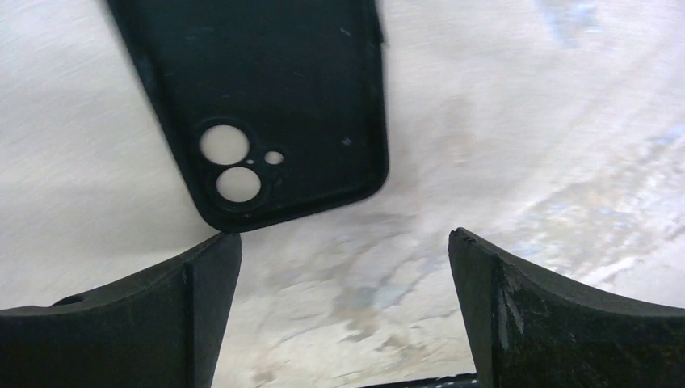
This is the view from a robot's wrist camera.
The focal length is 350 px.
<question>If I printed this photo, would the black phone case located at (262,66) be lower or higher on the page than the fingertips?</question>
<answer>The black phone case located at (262,66) is higher in the photo.</answer>
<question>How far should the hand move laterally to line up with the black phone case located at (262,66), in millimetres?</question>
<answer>Maybe 28 mm left.</answer>
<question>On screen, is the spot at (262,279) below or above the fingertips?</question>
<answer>In the picture, the spot at (262,279) is below the fingertips.</answer>
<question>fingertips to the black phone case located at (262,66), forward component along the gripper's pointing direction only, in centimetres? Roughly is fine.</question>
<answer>Looks like 3 cm.</answer>
